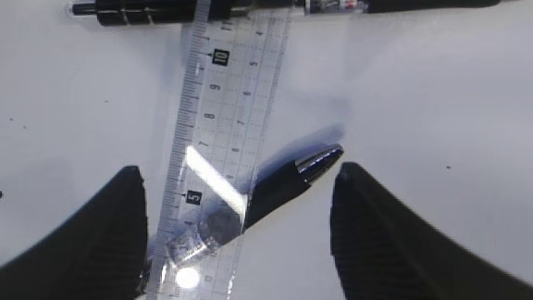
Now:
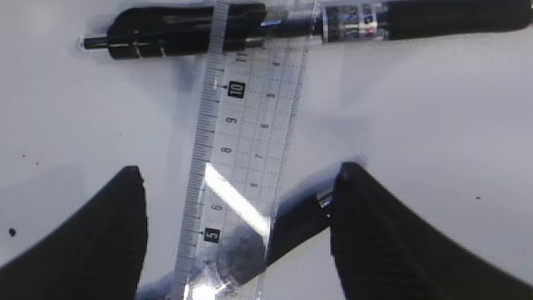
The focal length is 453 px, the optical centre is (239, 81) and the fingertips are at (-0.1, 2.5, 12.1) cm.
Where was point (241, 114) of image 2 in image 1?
[225, 81]
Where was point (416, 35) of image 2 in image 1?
[395, 9]
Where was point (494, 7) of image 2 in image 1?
out of view
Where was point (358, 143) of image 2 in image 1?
[336, 114]
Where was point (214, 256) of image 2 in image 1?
[195, 217]
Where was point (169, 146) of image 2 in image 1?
[155, 112]
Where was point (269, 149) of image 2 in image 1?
[251, 116]
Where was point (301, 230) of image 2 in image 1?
[280, 192]
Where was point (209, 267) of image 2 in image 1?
[191, 228]
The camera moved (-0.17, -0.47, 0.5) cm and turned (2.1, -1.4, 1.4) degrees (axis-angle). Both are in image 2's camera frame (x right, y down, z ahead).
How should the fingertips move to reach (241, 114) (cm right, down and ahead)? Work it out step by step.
Same point in image 1: (225, 81)
Lens distortion: small
Without the rotation = (225, 81) rotated by (-2.1, 1.4, -1.4) degrees = (236, 98)
Parallax in y = 98 − 114 = -16 px
Pixels from centre = 98 − 81 = 17 px
Depth = (focal length × move down − pixels from centre × move ahead) / parallax = (453 × (-0.47) − 17 × 0.5) / (-16) = (-212.91 − 8.5) / (-16) = -221.41 / (-16) = 13.8 cm
Right of the camera = (x − centre x) × depth / focal length = (241 − 239) × 13.8 / 453 = 0.1 cm
Down from the camera = (y − centre y) × depth / focal length = (114 − 81) × 13.8 / 453 = 1.0 cm
From the fingertips = (right, down, depth) − fingertips = (0.1, 1.0, 13.8) − (-0.1, 2.5, 12.1) = (0.2, -1.5, 1.7) cm
If I closed now, would that point be between the fingertips? no
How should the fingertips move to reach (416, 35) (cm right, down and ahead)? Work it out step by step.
Same point in image 1: (395, 9)
Lens distortion: small
Without the rotation = (395, 9) rotated by (-2.1, 1.4, -1.4) degrees = (405, 21)
Parallax in y = 21 − 35 = -14 px
Pixels from centre = 21 − 81 = -60 px
Depth = (focal length × move down − pixels from centre × move ahead) / parallax = (453 × (-0.47) − (-60) × 0.5) / (-14) = (-212.91 − (-30)) / (-14) = -182.91 / (-14) = 13.1 cm
Right of the camera = (x − centre x) × depth / focal length = (416 − 239) × 13.1 / 453 = 5.1 cm
Down from the camera = (y − centre y) × depth / focal length = (35 − 81) × 13.1 / 453 = -1.3 cm
From the fingertips = (right, down, depth) − fingertips = (5.1, -1.3, 13.1) − (-0.1, 2.5, 12.1) = (5.2, -3.8, 1.0) cm
If I closed now, would that point be between the fingertips? no
